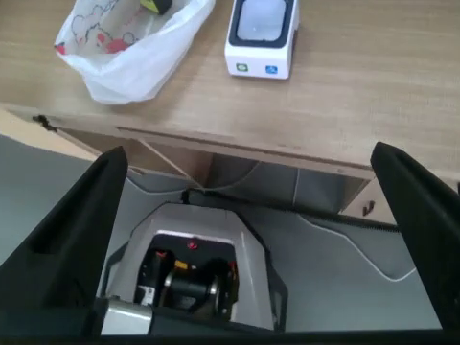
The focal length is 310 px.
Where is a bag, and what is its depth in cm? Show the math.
Pixel: (152, 41)
Edge pixels: (57, 52), (186, 52)
Span in the image = 186 - 57 = 129 px
Actual span ~ 19.5 cm
Distance from the camera = focal length * actual span / span in the image = 310 * 19.5 / 129 = 46.9 cm
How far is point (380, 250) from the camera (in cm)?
107.3
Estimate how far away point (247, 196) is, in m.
1.183
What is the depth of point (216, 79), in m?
0.513
